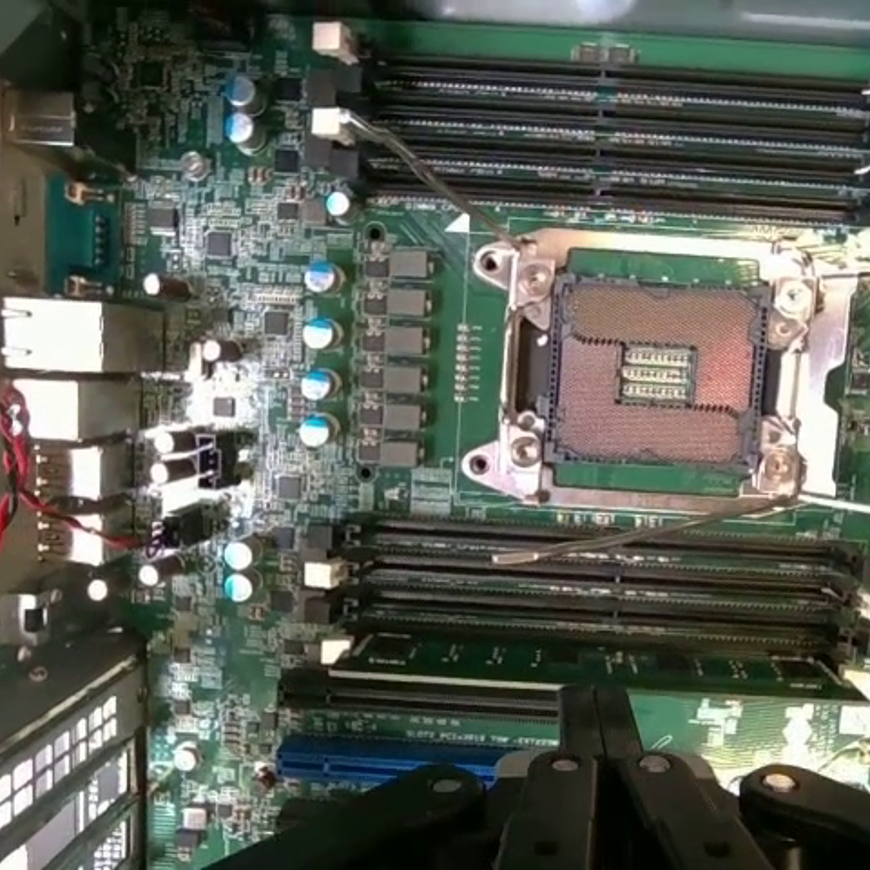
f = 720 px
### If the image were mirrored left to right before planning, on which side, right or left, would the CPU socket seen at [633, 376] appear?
Left.

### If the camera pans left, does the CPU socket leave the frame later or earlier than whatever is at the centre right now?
Earlier.

